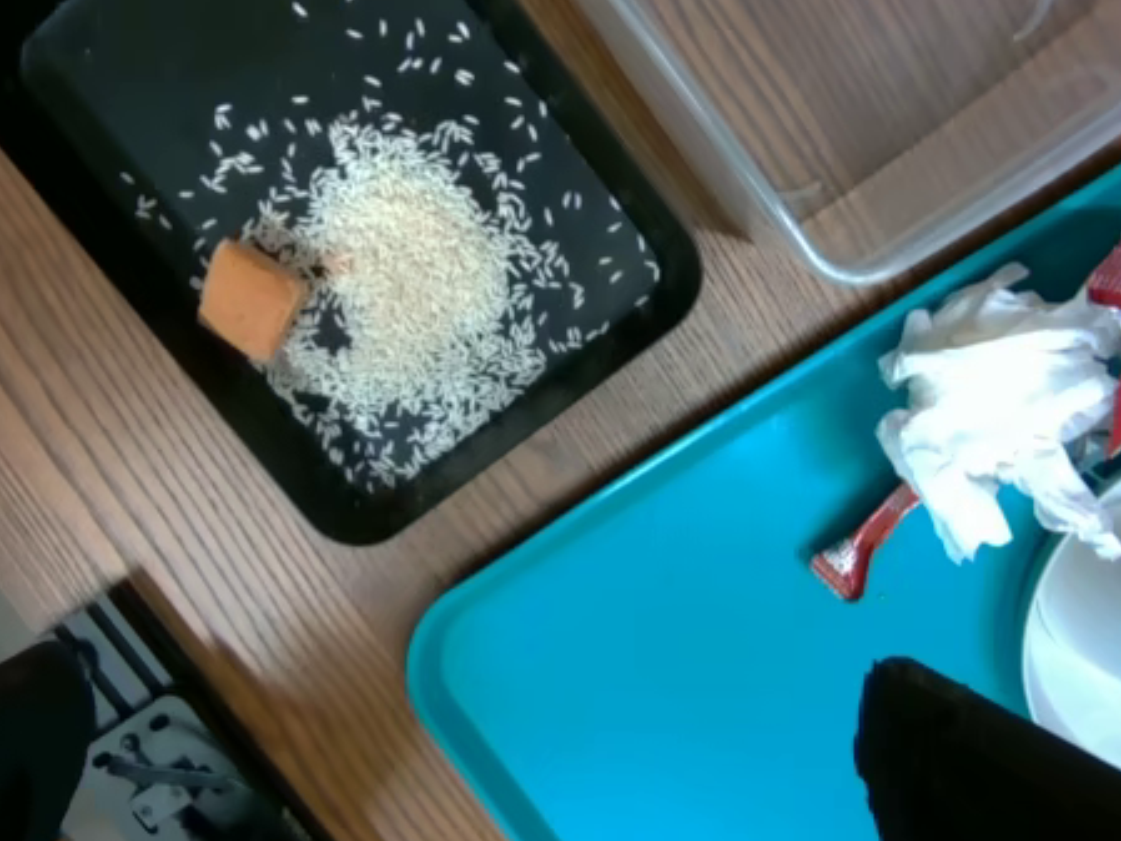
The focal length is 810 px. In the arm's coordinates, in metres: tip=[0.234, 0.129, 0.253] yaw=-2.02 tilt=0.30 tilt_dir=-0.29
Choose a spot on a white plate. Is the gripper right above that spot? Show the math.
White plate: pixel (1092, 709)
Where the gripper would land: (505, 383)
Gap right in the image ≈ 0.258 m
Gap up in the image ≈ -0.137 m
Image right, in the arm's axes = (cos(yaw), sin(yaw)) = (cos(-2.02), sin(-2.02)) = (-0.434, -0.901)
Image up, in the arm's axes = (-sin(yaw), cos(yaw)) = (0.901, -0.434)
Move = gap right × image right + gap up × image up = 0.258 × (-0.434, -0.901) + (-0.137) × (0.901, -0.434) = (-0.235, -0.173) m
Target = tip + move = (0.234, 0.129) + (-0.235, -0.173) = (-0.001, -0.044) m
Distance to move = √((-0.235)² + (-0.173)²) = 0.292 m
Lined up (within 0.02 m)? 0.292 ≥ 0.02, so no
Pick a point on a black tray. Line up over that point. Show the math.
Black tray: pixel (88, 116)
Where the gripper would land: (505, 383)
Gap right in the image ≈ -0.178 m
Gap up in the image ≈ 0.111 m
Image right, in the arm's axes = (cos(yaw), sin(yaw)) = (cos(-2.02), sin(-2.02)) = (-0.434, -0.901)
Image up, in the arm's axes = (-sin(yaw), cos(yaw)) = (0.901, -0.434)
Move = gap right × image right + gap up × image up = -0.178 × (-0.434, -0.901) + 0.111 × (0.901, -0.434) = (0.177, 0.112) m
Target = tip + move = (0.234, 0.129) + (0.177, 0.112) = (0.411, 0.241) m
Distance to move = √(0.177² + 0.112²) = 0.209 m
Already lined up (within 0.02 m)? 0.209 ≥ 0.02, so no
